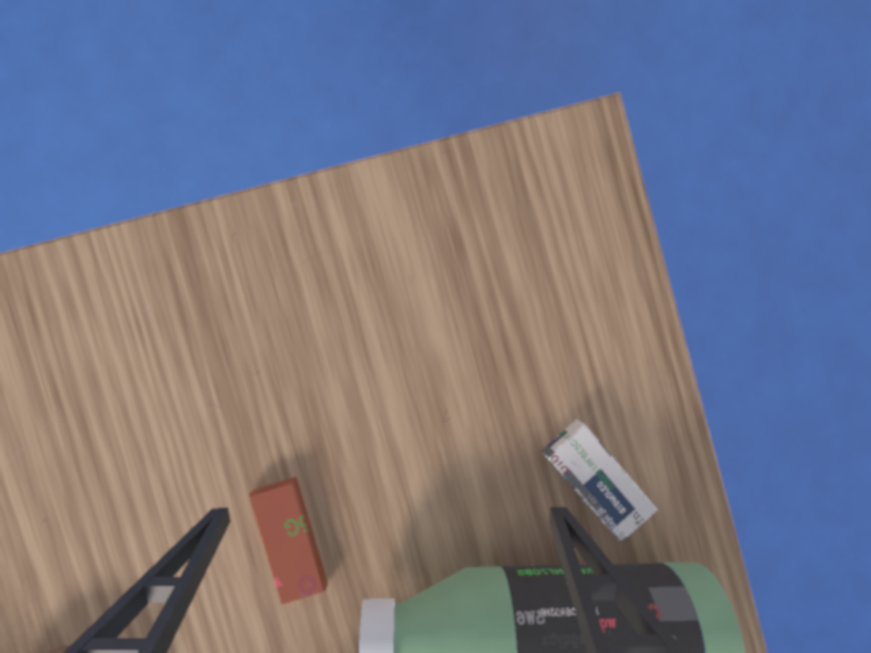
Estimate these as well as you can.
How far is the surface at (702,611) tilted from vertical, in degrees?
~45 deg
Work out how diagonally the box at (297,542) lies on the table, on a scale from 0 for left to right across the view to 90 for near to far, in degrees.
~74 deg
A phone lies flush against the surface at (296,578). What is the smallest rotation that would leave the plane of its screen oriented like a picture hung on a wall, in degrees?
~90 deg
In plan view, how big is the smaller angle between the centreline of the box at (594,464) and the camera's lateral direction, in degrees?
~49 deg
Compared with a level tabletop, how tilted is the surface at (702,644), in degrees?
~22 deg
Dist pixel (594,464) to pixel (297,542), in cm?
~13.5 centimeters
